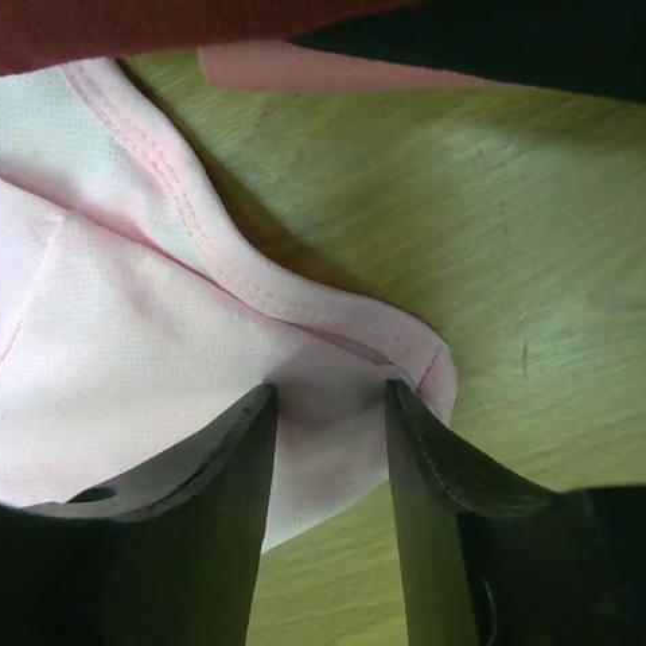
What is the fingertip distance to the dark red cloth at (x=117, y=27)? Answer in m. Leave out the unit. 0.099
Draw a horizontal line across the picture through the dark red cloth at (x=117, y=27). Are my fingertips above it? no
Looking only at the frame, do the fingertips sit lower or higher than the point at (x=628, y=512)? higher
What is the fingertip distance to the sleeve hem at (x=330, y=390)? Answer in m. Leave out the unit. 0.004
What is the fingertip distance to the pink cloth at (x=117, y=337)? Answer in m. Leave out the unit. 0.063
